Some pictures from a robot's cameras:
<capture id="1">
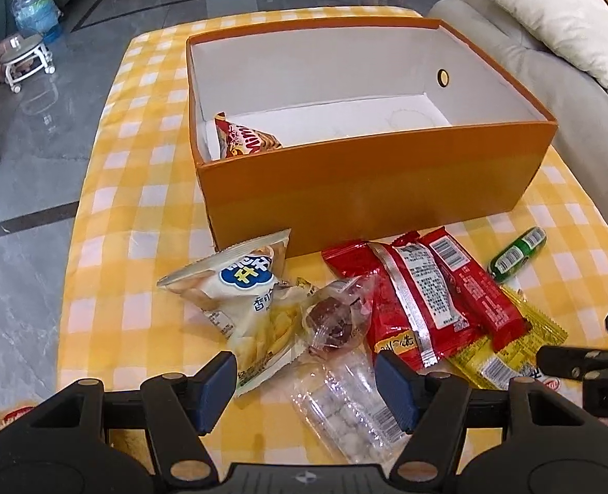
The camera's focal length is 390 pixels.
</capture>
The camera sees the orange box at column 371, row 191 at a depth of 11 inches.
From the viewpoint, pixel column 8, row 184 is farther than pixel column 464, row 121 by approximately 22 inches.
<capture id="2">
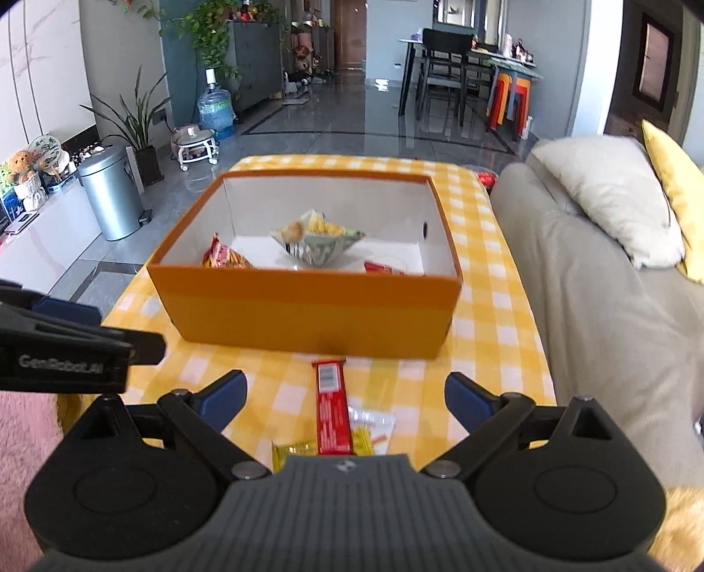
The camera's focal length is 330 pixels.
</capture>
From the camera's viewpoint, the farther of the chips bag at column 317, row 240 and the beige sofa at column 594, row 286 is the beige sofa.
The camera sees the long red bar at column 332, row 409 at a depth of 11 inches.
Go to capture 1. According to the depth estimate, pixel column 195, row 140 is 9 inches from the camera.
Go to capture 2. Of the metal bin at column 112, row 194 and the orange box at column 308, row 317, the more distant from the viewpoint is the metal bin.
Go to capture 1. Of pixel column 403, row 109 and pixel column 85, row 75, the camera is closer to pixel column 403, row 109.
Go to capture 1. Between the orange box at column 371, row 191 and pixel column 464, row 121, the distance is 8 inches.
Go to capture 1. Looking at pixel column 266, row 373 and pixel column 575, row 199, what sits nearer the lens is pixel column 266, row 373.
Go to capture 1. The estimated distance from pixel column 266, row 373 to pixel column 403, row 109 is 14 inches.
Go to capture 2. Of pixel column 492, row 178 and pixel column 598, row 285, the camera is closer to pixel column 598, row 285.
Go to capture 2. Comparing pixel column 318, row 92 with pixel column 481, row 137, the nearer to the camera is pixel column 481, row 137.
